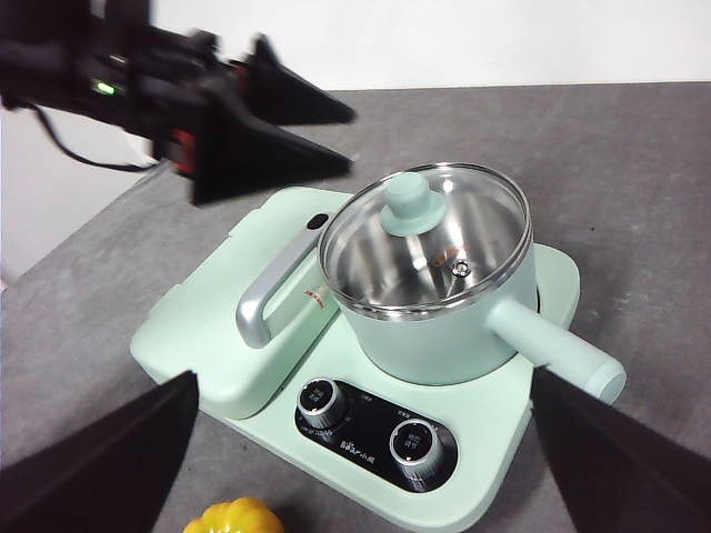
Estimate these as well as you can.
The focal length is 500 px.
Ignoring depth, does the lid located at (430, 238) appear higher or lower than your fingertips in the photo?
The lid located at (430, 238) is higher in the photo.
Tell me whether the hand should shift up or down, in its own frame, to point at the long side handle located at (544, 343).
Shift down.
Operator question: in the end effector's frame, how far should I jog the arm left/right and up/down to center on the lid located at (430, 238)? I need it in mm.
You'd move 46 millimetres right and 37 millimetres down.
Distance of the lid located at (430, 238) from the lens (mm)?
It's 352 millimetres away.
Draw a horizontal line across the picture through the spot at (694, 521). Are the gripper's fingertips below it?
No.
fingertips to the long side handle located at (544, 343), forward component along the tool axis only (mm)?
158 millimetres forward.
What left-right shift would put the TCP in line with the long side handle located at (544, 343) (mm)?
107 millimetres right.
